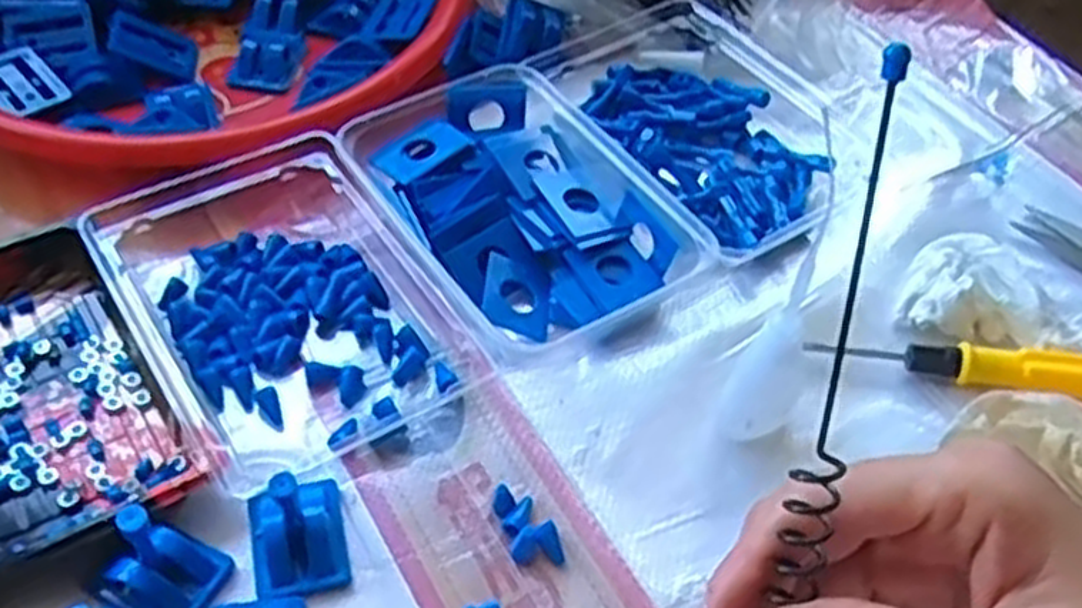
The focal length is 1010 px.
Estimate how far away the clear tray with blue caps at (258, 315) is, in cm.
44.0
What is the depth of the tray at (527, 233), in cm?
47.2
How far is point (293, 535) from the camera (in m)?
0.36
